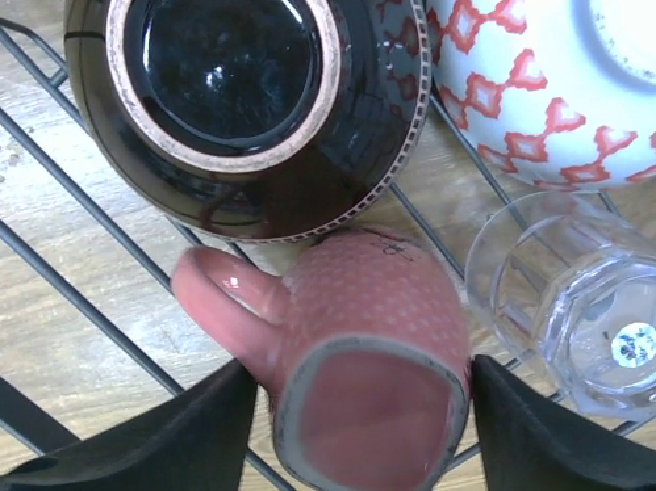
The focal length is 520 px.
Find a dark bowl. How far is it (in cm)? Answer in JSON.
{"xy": [258, 106], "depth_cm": 12.2}
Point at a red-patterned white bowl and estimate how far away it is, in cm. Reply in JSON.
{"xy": [583, 85], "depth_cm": 13.6}
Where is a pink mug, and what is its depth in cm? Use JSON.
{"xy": [355, 341], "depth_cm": 11.5}
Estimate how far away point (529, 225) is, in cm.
17.0
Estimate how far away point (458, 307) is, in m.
0.14
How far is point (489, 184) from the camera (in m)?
0.19
